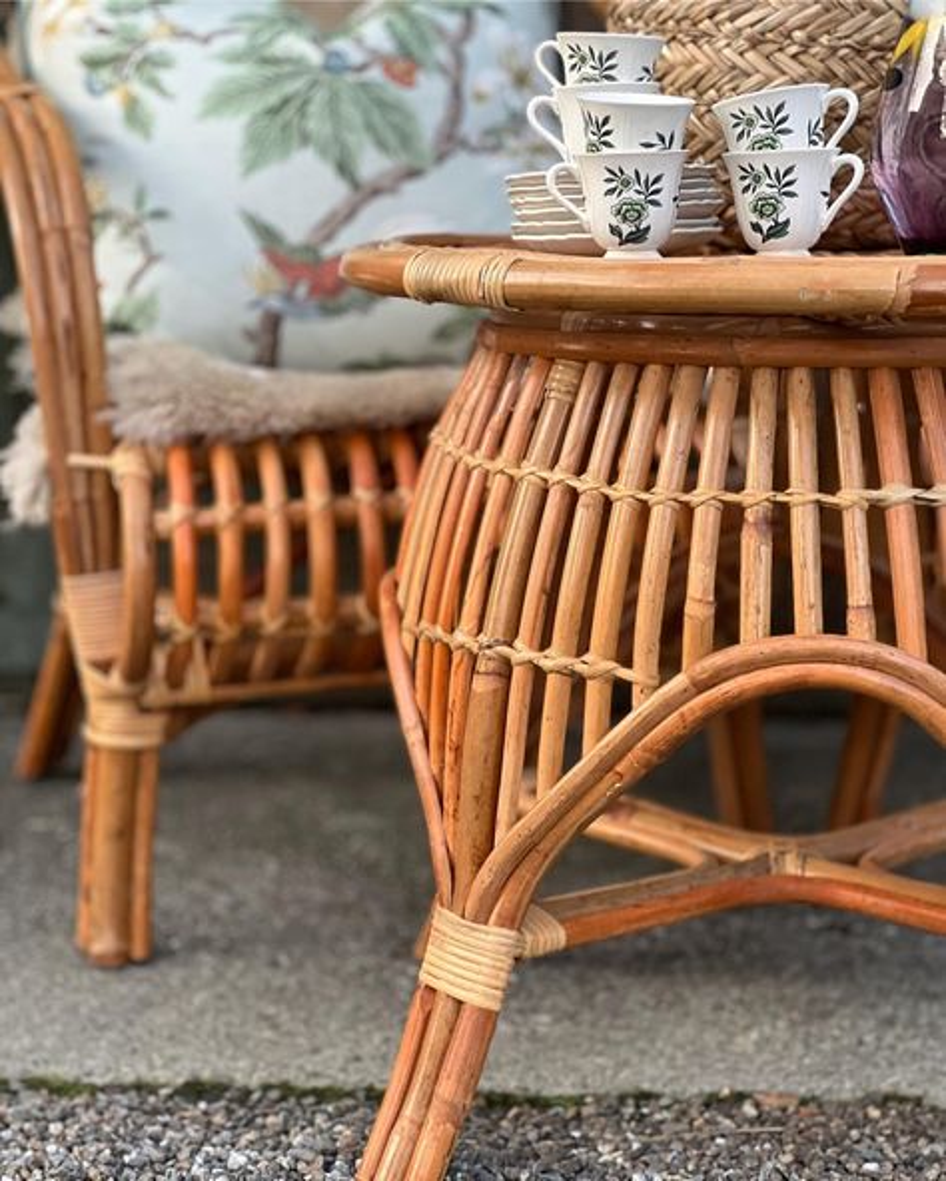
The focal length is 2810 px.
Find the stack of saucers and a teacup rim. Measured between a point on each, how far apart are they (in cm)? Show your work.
Stack of saucers: at (577, 240), depth ~ 198.2 cm
Teacup rim: at (641, 98), depth ~ 187.9 cm
Difference in the image plane ~ 9.1 cm
Depth difference = 198.2 - 187.9 = 10.3 cm
Total distance = sqrt(difference in the image plane**2 + depth difference**2) = sqrt(9.1**2 + 10.3**2) = 13.7 cm
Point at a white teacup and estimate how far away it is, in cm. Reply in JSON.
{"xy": [785, 118], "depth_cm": 189.0}
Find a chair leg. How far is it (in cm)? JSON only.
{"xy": [116, 854], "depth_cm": 236.7}
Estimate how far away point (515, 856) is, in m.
1.908
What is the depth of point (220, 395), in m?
2.341
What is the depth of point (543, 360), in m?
1.929
